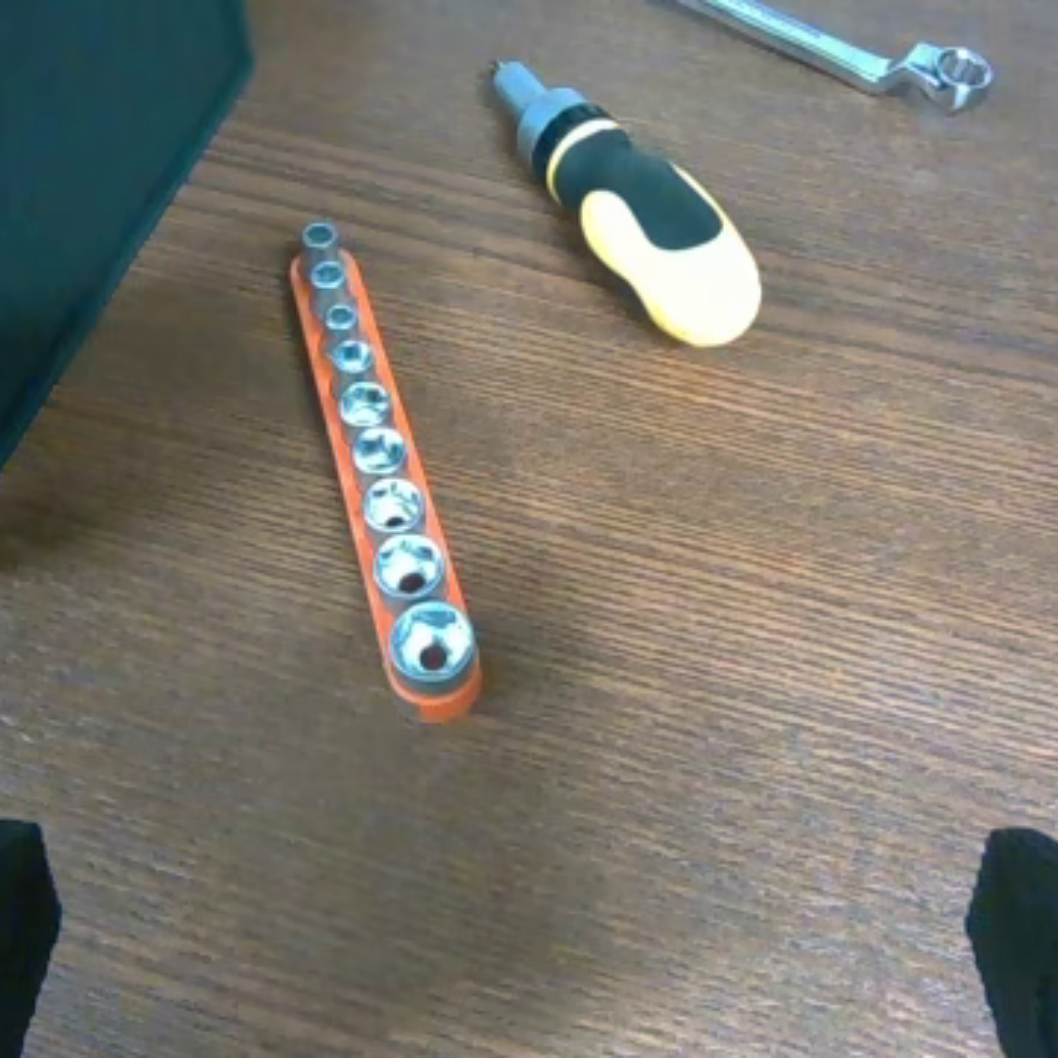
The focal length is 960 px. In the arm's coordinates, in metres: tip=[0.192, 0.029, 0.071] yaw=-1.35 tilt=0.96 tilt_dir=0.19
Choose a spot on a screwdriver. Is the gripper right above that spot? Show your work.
Screwdriver: at (653, 221)
Where the gripper would land: (490, 963)
Gap right in the picture ≈ 0.034 m
Gap up in the picture ≈ 0.152 m
Picture right, in the arm's axes = (cos(yaw), sin(yaw)) = (cos(-1.35), sin(-1.35)) = (0.219, -0.976)
Picture up, in the arm's axes = (-sin(yaw), cos(yaw)) = (0.976, 0.219)
Move = gap right * picture right + gap up * picture up = 0.034 * (0.219, -0.976) + 0.152 * (0.976, 0.219) = (0.156, 0.000) m
New position = tip + move = (0.192, 0.029) + (0.156, 0.000) = (0.348, 0.029) m
Length of the move = sqrt(0.156^2 + 0.000^2) = 0.156 m
Lined up (within 0.02 m)? 0.156 >= 0.02, so no
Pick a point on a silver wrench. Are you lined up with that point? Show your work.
Silver wrench: at (947, 72)
Where the gripper would land: (490, 963)
Gap right in the picture ≈ 0.133 m
Gap up in the picture ≈ 0.245 m
Picture right, in the arm's axes = (cos(yaw), sin(yaw)) = (cos(-1.35), sin(-1.35)) = (0.219, -0.976)
Picture up, in the arm's axes = (-sin(yaw), cos(yaw)) = (0.976, 0.219)
Move = gap right * picture right + gap up * picture up = 0.133 * (0.219, -0.976) + 0.245 * (0.976, 0.219) = (0.268, -0.076) m
New position = tip + move = (0.192, 0.029) + (0.268, -0.076) = (0.460, -0.047) m
Length of the move = sqrt(0.268^2 + (-0.076)^2) = 0.279 m
Lined up (within 0.02 m)? 0.279 >= 0.02, so no
